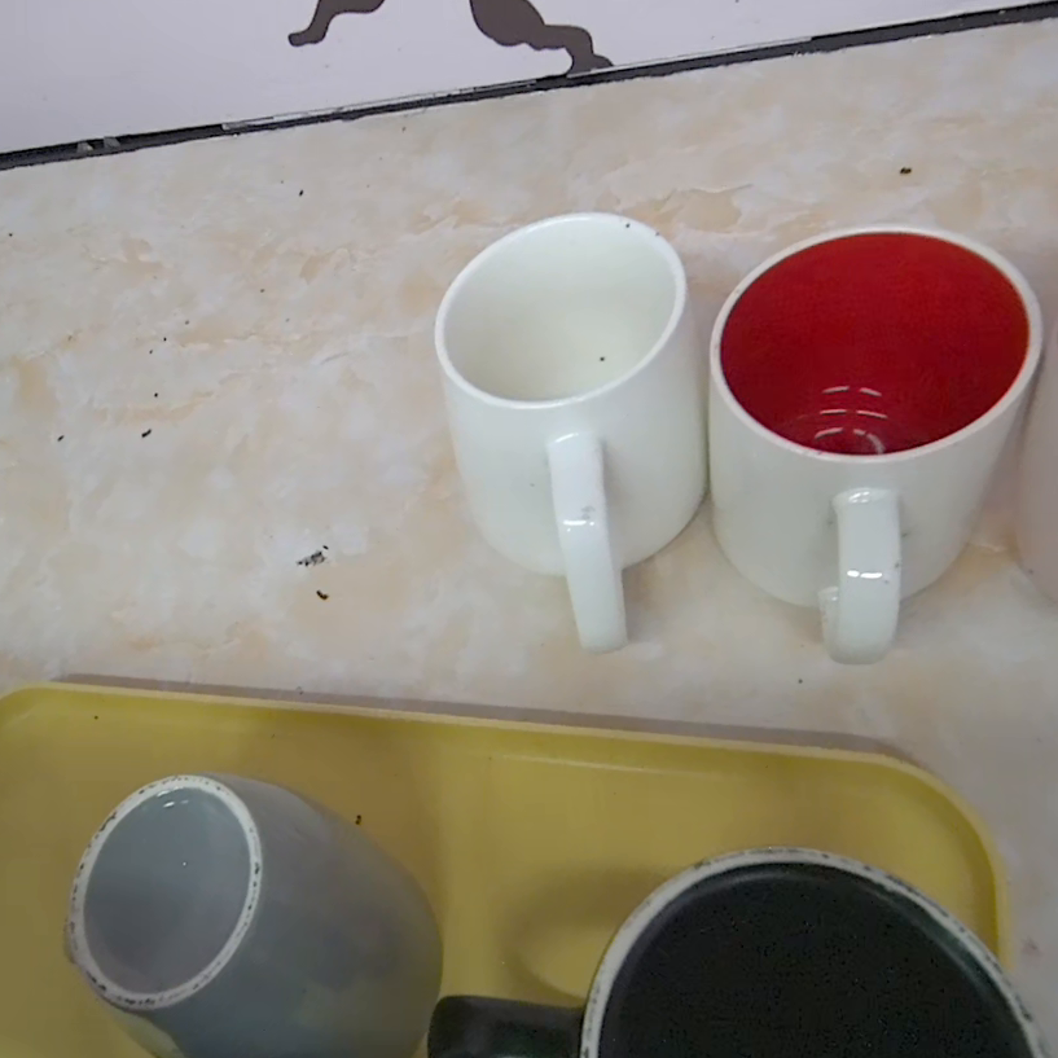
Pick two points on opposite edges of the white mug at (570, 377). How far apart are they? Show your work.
True span ≈ 14.1 cm
Edge pixels: (545, 221), (614, 648)
Span in the image = √((614 - 545)² + (648 - 221)²) = 433 px
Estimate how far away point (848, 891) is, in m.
0.169
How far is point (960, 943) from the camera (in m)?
0.159
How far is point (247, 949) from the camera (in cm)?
19.6
